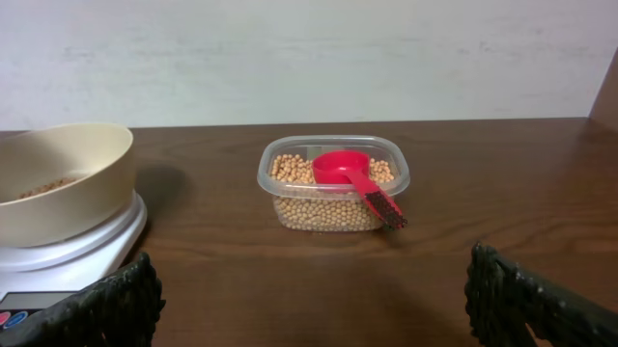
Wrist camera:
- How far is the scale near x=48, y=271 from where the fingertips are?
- about 0.306 m
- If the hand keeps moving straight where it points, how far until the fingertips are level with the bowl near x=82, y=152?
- about 0.277 m
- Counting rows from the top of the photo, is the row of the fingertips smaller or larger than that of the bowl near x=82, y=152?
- larger
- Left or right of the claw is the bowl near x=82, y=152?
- left
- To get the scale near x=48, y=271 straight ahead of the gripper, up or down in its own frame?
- down
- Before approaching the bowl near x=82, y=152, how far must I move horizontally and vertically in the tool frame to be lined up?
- left: 0.272 m / down: 0.063 m
